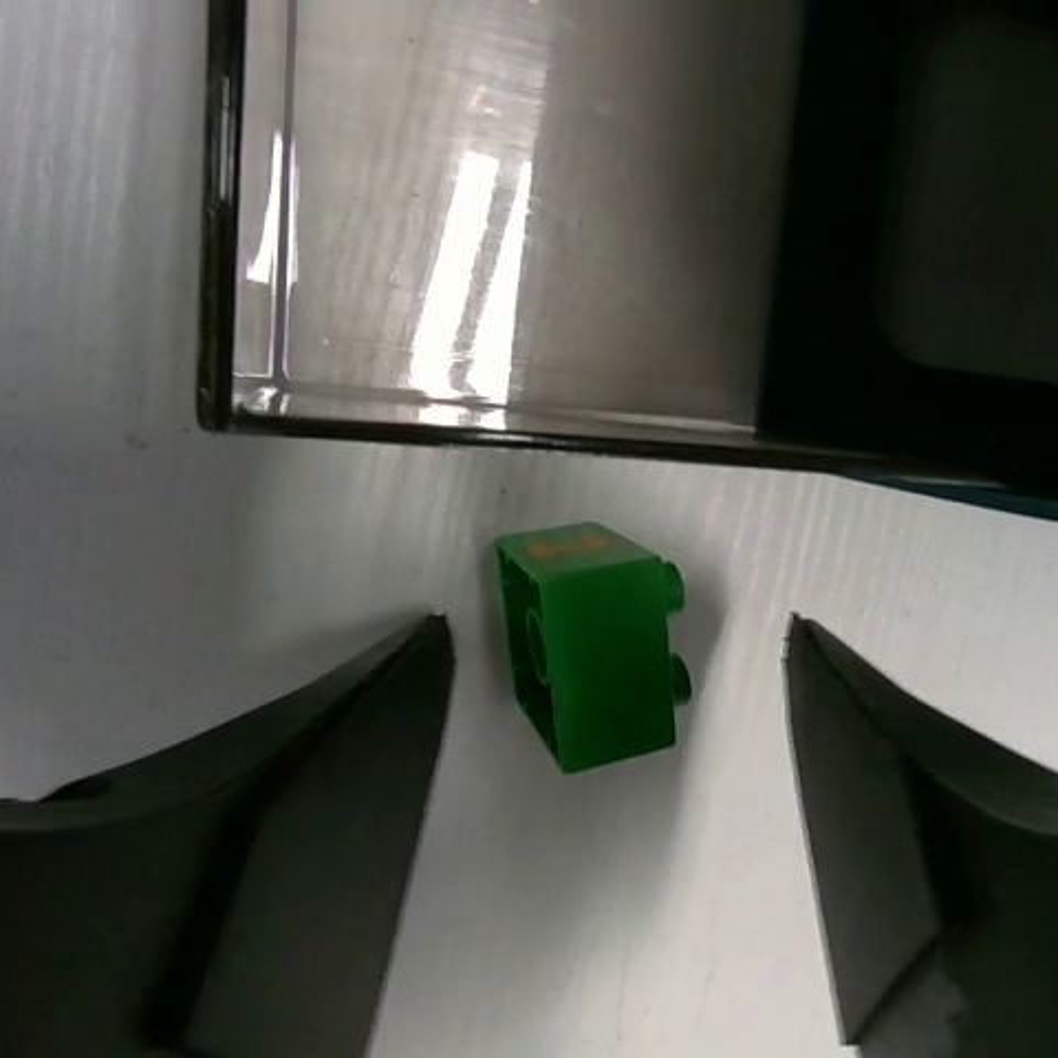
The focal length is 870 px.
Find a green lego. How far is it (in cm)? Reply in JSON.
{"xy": [591, 596], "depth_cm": 12.7}
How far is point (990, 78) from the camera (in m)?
0.166
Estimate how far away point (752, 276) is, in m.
0.159
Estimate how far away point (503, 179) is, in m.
0.140
